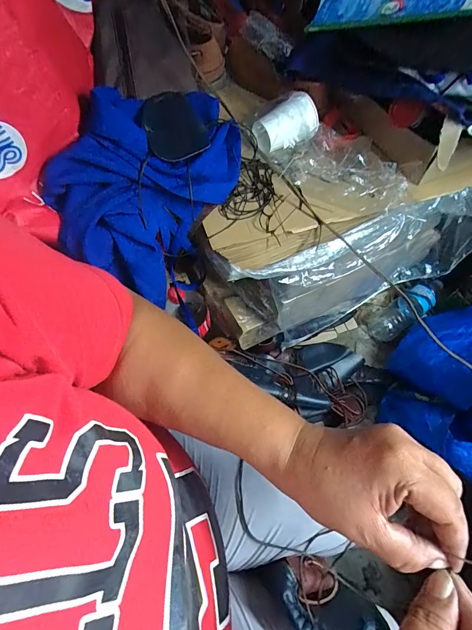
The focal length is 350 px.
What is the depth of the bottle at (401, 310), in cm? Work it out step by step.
Opposite edges: (372, 338), (441, 282)
Physical size: about 23.9 cm
Size in pixels = sqrt((441 - 372)^2 + (338 - 282)^2) = 89 px
Depth = focal length * physical size / size in pixels = 350 * 23.9 / 89 = 94.0 cm
